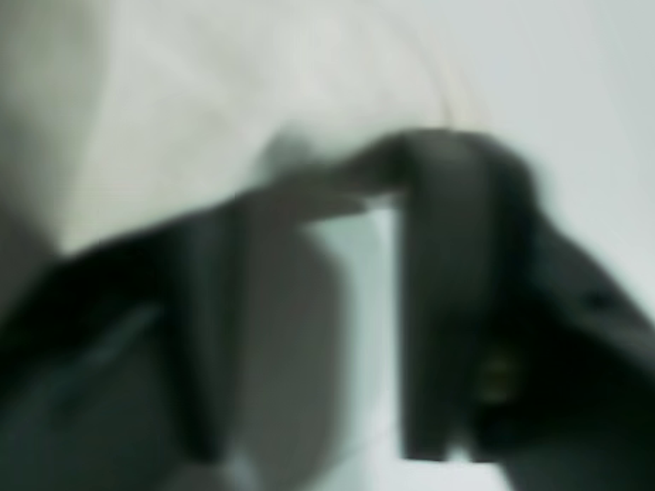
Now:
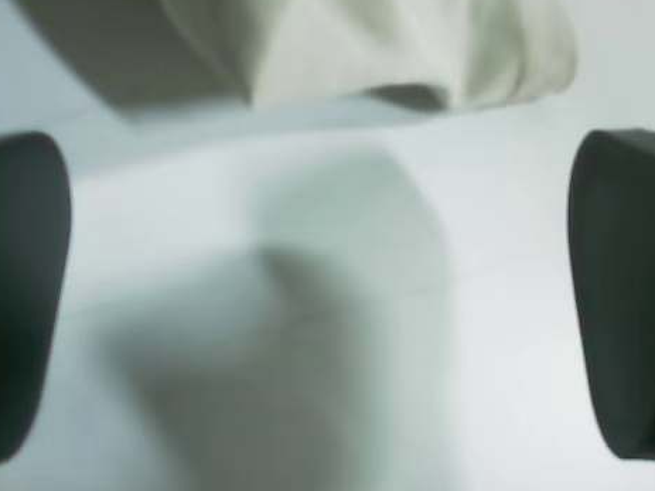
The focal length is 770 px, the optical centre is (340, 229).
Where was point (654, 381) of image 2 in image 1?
on the gripper
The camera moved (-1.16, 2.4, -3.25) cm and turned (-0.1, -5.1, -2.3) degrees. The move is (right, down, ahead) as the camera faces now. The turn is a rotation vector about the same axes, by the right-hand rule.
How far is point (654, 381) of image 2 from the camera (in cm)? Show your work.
Same point in image 1: it moves with the camera, so can't triangulate
Estimated depth ≈ 7.7 cm
